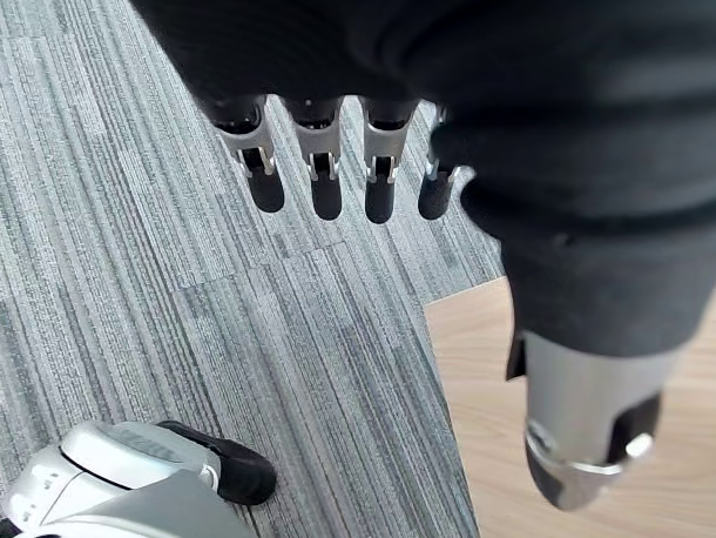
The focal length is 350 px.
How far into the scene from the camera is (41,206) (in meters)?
0.516

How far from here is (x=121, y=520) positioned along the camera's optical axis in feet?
0.537

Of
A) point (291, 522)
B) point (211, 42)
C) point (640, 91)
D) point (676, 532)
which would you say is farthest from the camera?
point (291, 522)

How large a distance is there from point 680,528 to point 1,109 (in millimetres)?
957

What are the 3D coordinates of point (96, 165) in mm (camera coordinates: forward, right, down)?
(559, -397, -158)

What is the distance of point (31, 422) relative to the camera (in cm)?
44.3

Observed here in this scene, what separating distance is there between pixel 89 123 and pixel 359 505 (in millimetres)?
735

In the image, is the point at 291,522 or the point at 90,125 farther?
the point at 90,125

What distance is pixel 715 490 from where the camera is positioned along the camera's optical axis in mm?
271

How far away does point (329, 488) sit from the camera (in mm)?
549

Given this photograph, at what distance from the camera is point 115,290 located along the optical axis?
519 millimetres

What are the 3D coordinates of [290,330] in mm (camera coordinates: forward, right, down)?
(596, -112, 103)

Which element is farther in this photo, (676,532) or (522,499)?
(522,499)

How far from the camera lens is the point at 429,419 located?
0.641 m

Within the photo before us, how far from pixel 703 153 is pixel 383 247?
677mm

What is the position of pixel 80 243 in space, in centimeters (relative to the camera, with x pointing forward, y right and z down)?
(52.0, -39.5, -3.5)

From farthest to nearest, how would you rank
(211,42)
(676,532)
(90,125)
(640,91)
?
(90,125) → (676,532) → (211,42) → (640,91)

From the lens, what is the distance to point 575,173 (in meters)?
0.040

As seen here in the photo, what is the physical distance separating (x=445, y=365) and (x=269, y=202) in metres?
0.494

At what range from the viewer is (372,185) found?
170 millimetres

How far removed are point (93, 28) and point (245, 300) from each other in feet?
1.726

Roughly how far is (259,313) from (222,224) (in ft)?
0.529

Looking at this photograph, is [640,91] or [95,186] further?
[95,186]
